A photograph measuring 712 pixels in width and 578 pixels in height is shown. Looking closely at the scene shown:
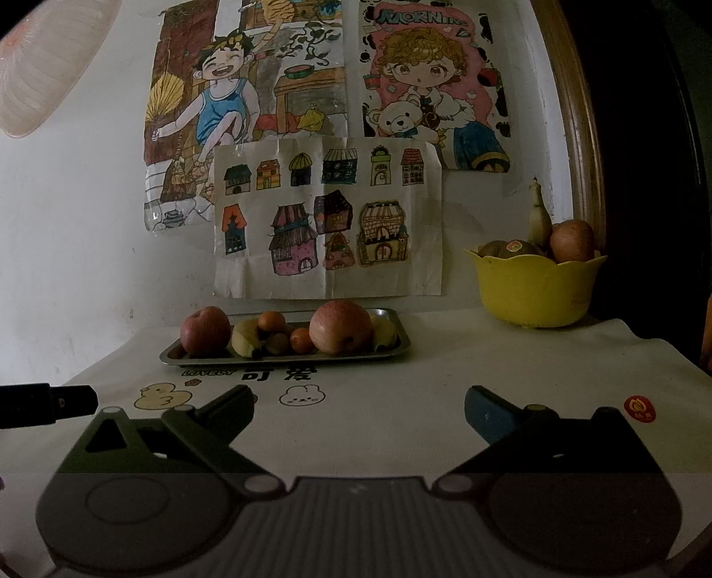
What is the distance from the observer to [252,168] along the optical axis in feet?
1.58

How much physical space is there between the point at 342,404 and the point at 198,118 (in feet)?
1.72

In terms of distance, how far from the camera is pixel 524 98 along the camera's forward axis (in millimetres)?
474

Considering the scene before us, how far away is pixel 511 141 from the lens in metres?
0.49

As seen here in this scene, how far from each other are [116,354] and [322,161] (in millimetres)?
443

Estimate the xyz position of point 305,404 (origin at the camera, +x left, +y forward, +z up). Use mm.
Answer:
(46, 271, -83)

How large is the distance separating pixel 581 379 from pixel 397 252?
34.2 cm

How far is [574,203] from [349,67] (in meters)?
0.45

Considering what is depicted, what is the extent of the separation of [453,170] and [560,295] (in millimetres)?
276

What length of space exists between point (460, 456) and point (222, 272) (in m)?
0.46

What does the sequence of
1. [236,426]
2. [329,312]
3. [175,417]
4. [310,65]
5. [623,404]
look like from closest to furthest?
[175,417] < [236,426] < [623,404] < [329,312] < [310,65]

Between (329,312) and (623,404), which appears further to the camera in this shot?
(329,312)

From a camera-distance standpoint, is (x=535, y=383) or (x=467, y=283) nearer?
(x=535, y=383)

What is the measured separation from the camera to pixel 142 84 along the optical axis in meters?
0.43

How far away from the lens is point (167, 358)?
35.1 centimetres

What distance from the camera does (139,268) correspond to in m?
0.51

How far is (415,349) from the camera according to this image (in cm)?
38.4

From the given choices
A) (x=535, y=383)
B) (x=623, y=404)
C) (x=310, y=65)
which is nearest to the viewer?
(x=623, y=404)

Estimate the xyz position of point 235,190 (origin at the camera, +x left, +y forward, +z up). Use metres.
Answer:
(0.204, 0.491, 0.191)

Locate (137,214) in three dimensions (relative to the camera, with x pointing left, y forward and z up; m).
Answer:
(0.407, 0.489, 0.171)

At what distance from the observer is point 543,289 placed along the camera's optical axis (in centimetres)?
35.6

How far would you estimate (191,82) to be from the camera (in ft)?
1.44

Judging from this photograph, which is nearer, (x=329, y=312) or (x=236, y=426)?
(x=236, y=426)
